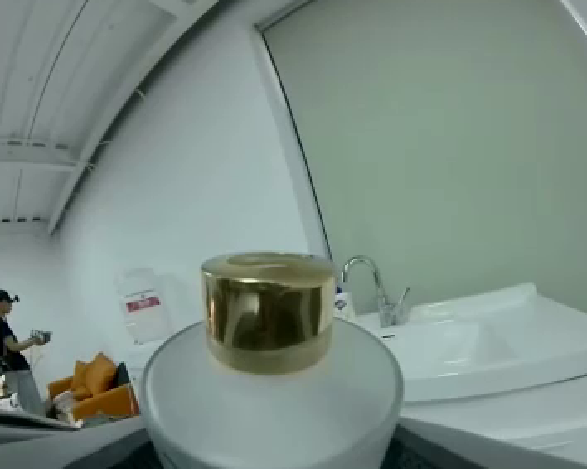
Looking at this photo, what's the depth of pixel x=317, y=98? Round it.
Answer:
approx. 1.3 m
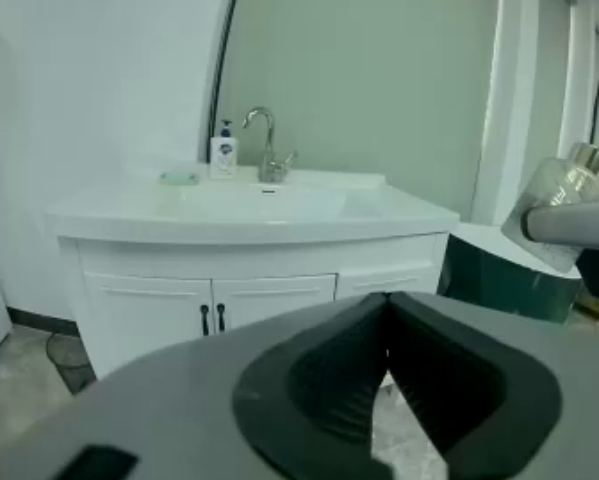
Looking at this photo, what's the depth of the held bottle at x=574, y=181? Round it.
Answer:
approx. 0.1 m
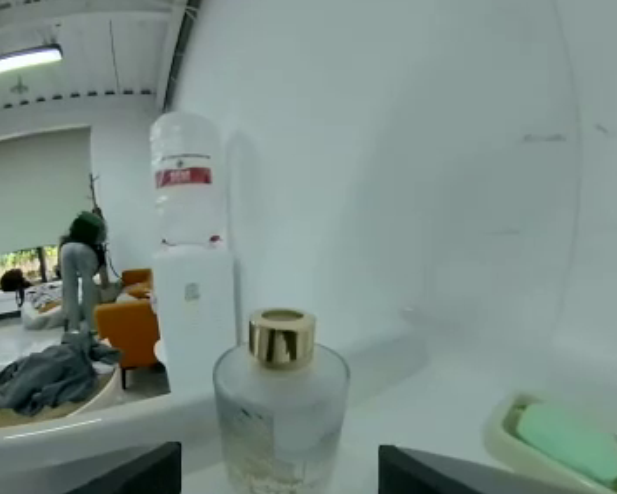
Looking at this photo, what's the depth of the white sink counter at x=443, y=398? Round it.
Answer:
approx. 0.2 m
